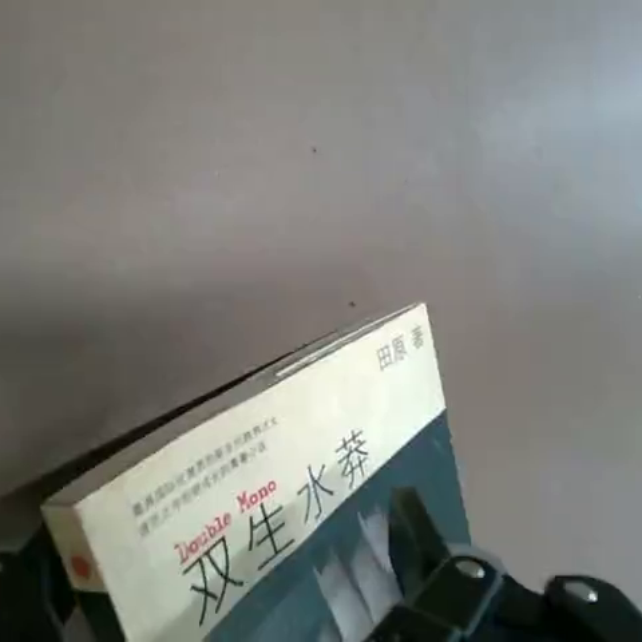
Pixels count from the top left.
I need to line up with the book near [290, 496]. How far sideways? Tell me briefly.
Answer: Taken left-right from the claw, the book near [290, 496] is located 1.2 cm to the right.
